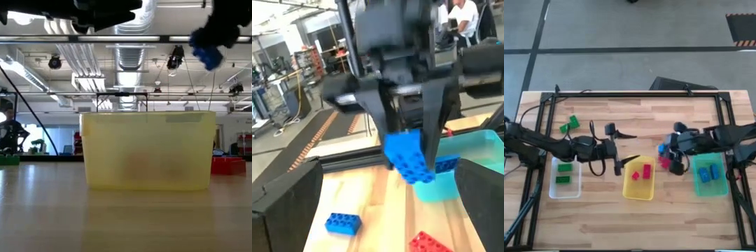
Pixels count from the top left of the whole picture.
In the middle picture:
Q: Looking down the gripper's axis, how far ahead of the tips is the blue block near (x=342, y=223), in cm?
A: Around 24.0 centimetres forward.
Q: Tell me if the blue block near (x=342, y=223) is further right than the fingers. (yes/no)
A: no
